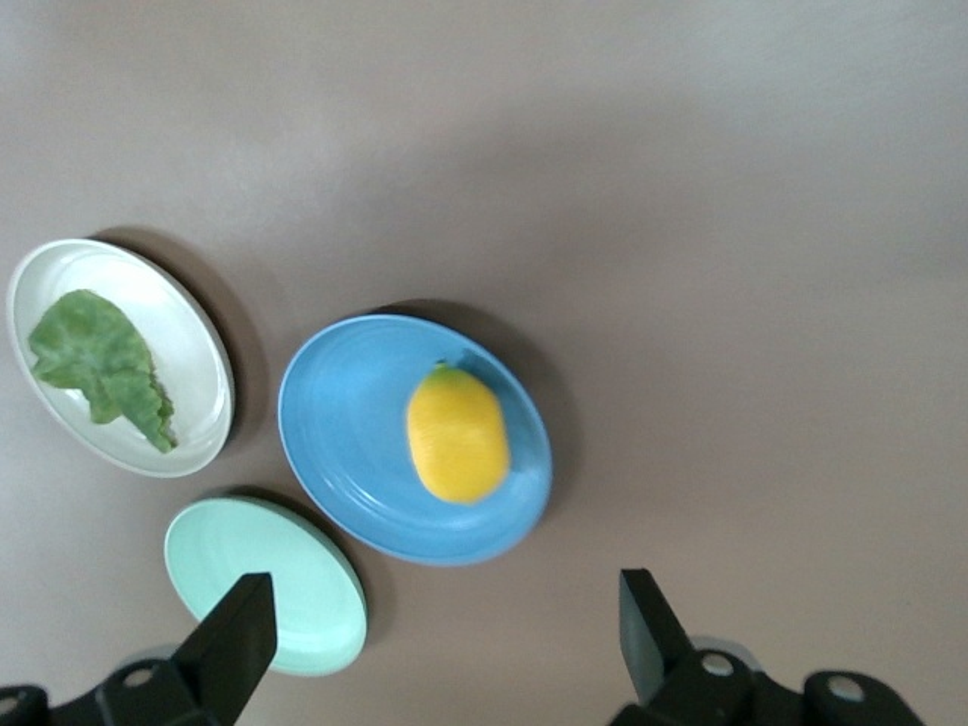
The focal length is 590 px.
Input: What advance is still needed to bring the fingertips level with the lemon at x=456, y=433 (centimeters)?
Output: 17.3 cm
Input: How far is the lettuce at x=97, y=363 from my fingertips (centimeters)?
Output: 42.1 cm
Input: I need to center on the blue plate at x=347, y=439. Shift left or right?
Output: left
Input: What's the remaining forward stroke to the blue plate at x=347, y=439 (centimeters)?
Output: 26.9 cm
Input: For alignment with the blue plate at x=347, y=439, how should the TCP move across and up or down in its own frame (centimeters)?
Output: left by 9.1 cm, down by 2.6 cm
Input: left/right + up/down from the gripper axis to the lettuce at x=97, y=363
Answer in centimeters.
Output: left by 29.3 cm, up by 2.7 cm
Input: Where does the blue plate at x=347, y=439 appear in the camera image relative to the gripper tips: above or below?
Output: above
